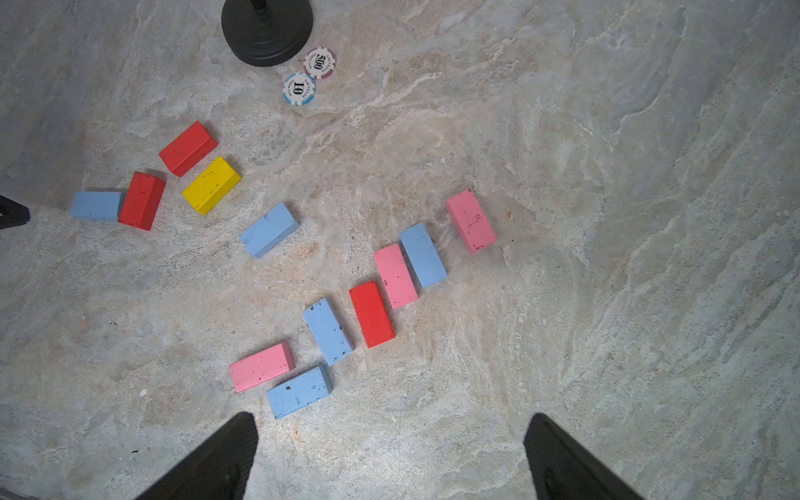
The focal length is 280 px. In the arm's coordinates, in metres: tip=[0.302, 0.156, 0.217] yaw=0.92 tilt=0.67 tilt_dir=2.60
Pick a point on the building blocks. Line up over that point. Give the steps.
Building blocks: pixel (328, 330)
Where the gripper would land: (405, 356)
Error right in the image ≈ -0.079 m
Error up in the image ≈ 0.024 m
Image right, in the arm's axes = (cos(yaw), sin(yaw)) = (cos(0.92), sin(0.92)) = (0.606, 0.796)
Image up, in the arm's axes = (-sin(yaw), cos(yaw)) = (-0.796, 0.606)
Move = error right * image right + error up * image up = -0.079 * (0.606, 0.796) + 0.024 * (-0.796, 0.606) = (-0.067, -0.048) m
Goal = tip + move = (0.302, 0.156) + (-0.067, -0.048) = (0.235, 0.108) m
Distance to move = sqrt((-0.067)^2 + (-0.048)^2) = 0.082 m
Lined up before moving (within 0.02 m)? 0.082 >= 0.02, so no
